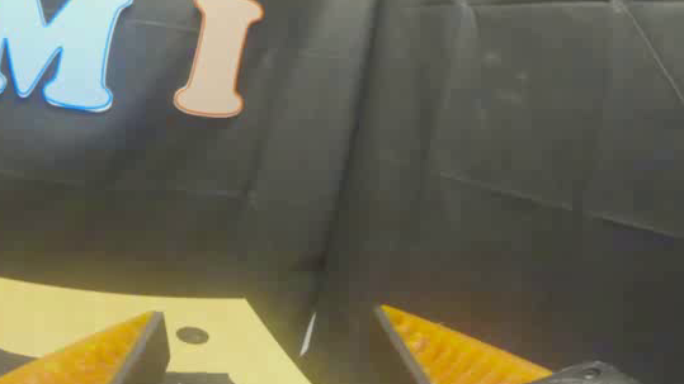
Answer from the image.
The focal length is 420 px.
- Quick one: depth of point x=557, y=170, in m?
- 0.598m, roughly.
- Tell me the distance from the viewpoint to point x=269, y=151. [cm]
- Roughly 83.4cm from the viewpoint.
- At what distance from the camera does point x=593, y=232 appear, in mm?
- Approximately 544mm.
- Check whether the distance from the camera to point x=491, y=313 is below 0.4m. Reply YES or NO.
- NO.
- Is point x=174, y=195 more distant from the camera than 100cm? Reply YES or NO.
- NO.
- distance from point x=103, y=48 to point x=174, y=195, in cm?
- Approximately 34.5cm.
